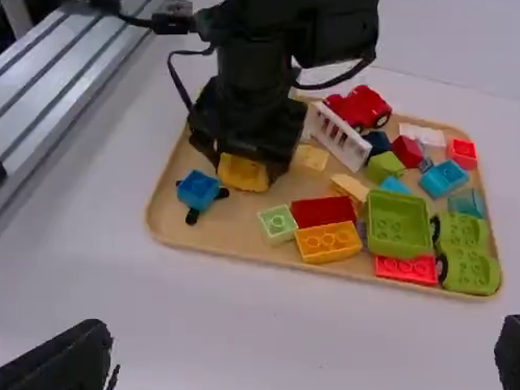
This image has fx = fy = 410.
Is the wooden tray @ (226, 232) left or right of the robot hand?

That's left.

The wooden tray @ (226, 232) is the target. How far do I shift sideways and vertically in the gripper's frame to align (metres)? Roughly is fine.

The gripper should go 0.08 m to the left and 0.15 m down.

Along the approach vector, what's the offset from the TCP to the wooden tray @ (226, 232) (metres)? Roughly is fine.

0.29 m in the pointing direction.

